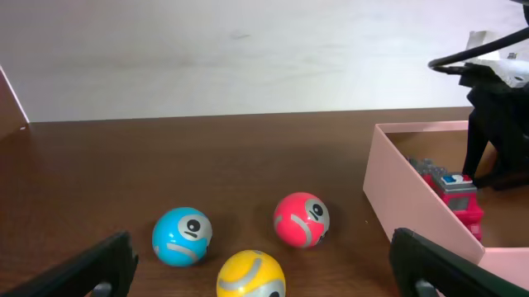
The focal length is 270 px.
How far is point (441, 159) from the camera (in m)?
0.352
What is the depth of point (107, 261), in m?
0.079
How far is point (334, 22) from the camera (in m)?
0.529
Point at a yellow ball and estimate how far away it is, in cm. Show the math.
Location: (250, 277)
Opposite edges: (219, 273), (283, 273)
Size in the image = 283 - 219 = 64 px
Physical size ≈ 5.3 cm
Distance = focal length · physical size / size in the image = 270 · 5.3 / 64 = 22.4 cm
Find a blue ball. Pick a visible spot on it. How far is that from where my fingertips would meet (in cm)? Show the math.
Where the fingertips would meet: at (262, 243), depth ≈ 9.5 cm
Blue ball: at (183, 232), depth ≈ 25.1 cm
Forward = object depth - fingertip depth = 25.1 - 9.5 = 15.6 cm
Right of the fingertips ≈ -7.6 cm
Down from the fingertips ≈ 4.4 cm
Distance = √(forward² + right² + down²) = √(15.6² + (-7.6)² + 4.4²) = 17.9 cm
